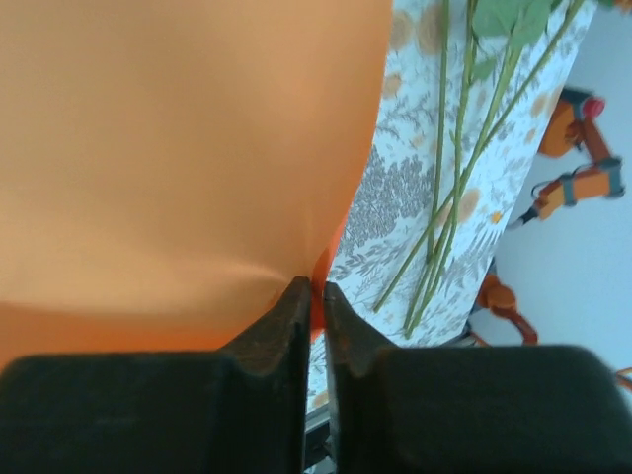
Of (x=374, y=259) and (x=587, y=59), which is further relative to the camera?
(x=587, y=59)

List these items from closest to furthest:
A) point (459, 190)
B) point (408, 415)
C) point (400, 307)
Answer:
point (408, 415) < point (459, 190) < point (400, 307)

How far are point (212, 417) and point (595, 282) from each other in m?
0.648

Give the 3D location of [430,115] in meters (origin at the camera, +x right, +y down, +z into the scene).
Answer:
(0.106, -0.110, 0.347)

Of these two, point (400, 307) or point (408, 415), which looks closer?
point (408, 415)

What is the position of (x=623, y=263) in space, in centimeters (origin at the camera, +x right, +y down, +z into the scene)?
(41.1, 3.4, 50.5)

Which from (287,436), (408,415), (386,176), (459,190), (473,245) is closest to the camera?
(408,415)

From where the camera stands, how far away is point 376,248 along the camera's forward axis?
15.56 inches

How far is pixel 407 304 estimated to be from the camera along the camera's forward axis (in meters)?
0.491

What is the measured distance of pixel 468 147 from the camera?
407 mm

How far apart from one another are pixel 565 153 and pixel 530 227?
118mm

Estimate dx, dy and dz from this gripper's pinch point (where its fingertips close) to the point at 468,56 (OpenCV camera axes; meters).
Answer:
(0.126, -0.166, 0.163)

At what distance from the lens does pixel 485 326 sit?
0.688 metres

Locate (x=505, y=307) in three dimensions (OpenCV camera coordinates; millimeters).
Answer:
(326, 118, 649)

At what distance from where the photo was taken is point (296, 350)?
0.086 metres

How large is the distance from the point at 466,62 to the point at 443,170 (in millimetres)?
110

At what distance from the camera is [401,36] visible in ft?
0.939

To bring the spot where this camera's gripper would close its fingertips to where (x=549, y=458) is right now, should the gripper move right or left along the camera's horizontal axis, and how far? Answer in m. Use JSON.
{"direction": "right", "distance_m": 0.016}

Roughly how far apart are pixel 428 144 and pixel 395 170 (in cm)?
4.3

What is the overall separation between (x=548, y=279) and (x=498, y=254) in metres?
0.085

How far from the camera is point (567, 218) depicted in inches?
21.64

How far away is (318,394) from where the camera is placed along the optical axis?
470mm

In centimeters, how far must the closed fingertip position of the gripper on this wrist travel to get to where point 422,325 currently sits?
43.8

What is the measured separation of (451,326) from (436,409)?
0.630 m

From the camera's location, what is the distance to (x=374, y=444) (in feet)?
0.138

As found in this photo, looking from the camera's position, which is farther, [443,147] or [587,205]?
[587,205]

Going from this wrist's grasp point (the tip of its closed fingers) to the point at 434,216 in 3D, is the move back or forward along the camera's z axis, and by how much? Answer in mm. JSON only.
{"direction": "forward", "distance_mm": 276}
